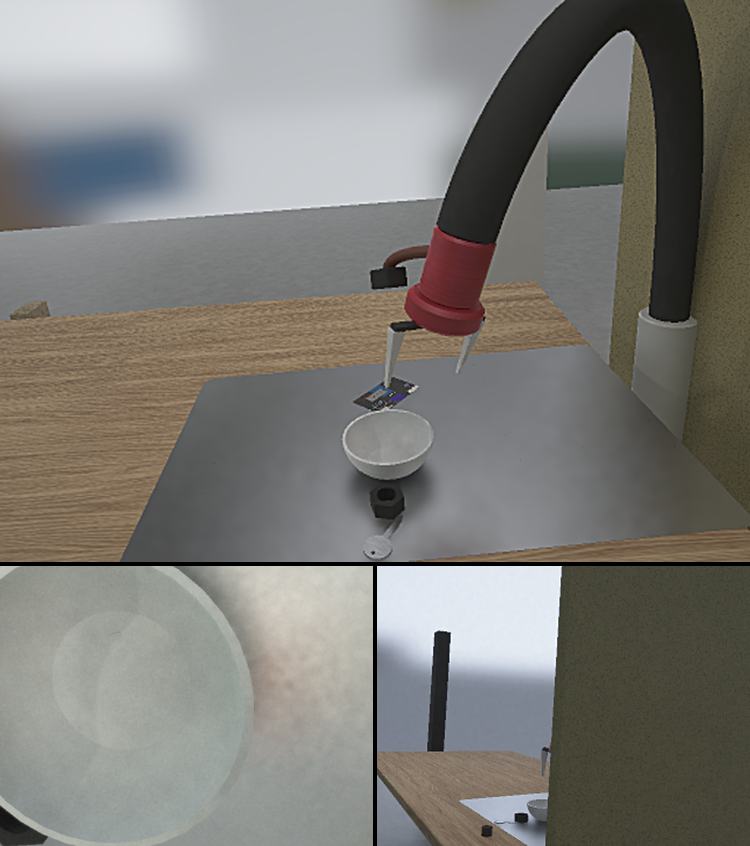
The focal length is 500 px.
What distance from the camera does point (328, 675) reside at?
0.620ft

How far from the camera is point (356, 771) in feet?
0.649

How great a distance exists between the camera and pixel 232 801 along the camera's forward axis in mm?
209

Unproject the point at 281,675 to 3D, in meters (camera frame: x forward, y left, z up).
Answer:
(0.191, -0.035, 0.011)

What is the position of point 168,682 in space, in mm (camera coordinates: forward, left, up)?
(194, 7, 9)

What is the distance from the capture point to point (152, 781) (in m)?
0.195

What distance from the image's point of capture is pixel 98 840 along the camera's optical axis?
17.7cm

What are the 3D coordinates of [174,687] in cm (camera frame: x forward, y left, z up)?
(19.4, 0.4, 0.7)

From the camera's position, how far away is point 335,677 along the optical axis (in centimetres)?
18.9

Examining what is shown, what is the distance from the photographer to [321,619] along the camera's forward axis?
184 millimetres

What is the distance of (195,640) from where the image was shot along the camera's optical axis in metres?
0.181

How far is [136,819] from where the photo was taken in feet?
0.607
